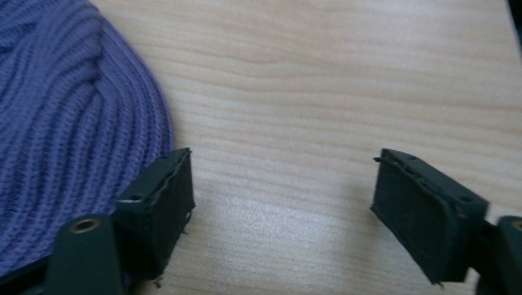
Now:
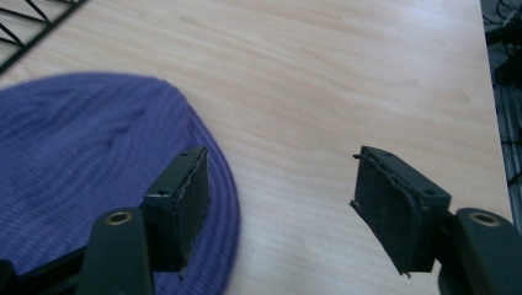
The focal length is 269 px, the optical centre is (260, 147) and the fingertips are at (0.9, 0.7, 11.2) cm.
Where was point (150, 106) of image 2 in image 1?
[43, 17]
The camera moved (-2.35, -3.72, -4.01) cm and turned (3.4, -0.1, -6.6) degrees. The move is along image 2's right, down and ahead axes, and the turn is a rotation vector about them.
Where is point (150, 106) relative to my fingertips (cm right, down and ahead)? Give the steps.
In image 1: (43, 17)
Lens distortion: small
With the camera's turn undone = (43, 17) rotated by (-3.4, 0.1, 6.6) degrees = (65, 13)
Shift in y = 13 − 106 = -93 px
Pixels from centre = 13 − 147 = -134 px
Depth = (focal length × move down − pixels from centre × move ahead) ÷ shift = (269 × (-3.72) − (-134) × (-4.01)) ÷ (-93) = (-1000.68 − 537.34) ÷ (-93) = -1538.02 ÷ (-93) = 16.5 cm
Right of the camera = (x − centre x) × depth ÷ focal length = (150 − 260) × 16.5 ÷ 269 = -6.7 cm
Down from the camera = (y − centre y) × depth ÷ focal length = (106 − 147) × 16.5 ÷ 269 = -2.5 cm
From the fingertips = (right, down, depth) − fingertips = (-6.7, -2.5, 16.5) − (0.9, 0.7, 11.2) = (-7.6, -3.2, 5.3) cm
Would closing now pinch that exact spot? no
